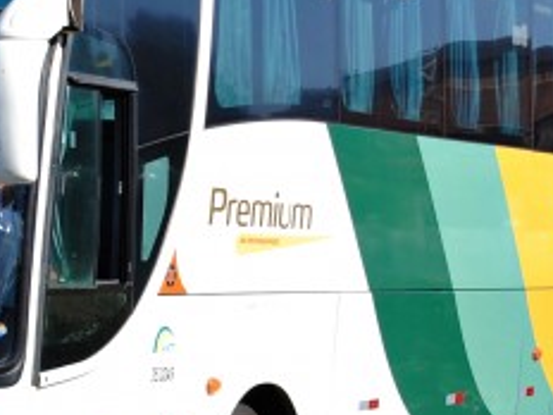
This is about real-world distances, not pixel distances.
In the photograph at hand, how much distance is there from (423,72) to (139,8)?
11.9ft

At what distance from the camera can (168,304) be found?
9623mm

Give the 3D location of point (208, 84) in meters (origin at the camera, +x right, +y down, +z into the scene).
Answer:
(-0.31, -0.56, 10.10)

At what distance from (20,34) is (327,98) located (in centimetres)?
385

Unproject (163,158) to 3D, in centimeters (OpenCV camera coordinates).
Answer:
(-49, -21, 960)

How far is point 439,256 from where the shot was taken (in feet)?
42.8

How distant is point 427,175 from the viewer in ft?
42.2

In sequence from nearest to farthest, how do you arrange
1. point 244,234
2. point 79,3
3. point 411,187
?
point 79,3 → point 244,234 → point 411,187

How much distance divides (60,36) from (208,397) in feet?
6.80

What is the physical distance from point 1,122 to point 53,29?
444 mm

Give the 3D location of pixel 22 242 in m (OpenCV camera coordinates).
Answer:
(-0.98, 0.13, 8.51)

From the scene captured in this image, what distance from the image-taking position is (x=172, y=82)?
9737mm

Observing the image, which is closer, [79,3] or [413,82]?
[79,3]

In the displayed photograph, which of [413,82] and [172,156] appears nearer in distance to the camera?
[172,156]

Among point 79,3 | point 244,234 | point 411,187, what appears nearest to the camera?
point 79,3

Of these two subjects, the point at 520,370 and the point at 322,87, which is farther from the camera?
the point at 520,370

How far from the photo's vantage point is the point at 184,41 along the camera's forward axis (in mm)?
9889

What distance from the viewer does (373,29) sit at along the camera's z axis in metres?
12.2

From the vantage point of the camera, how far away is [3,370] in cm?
837

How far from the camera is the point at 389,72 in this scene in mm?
12381

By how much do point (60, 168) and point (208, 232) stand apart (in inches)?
54.9

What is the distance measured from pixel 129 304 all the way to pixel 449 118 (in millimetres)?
4379

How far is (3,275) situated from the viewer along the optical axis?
8.46 m
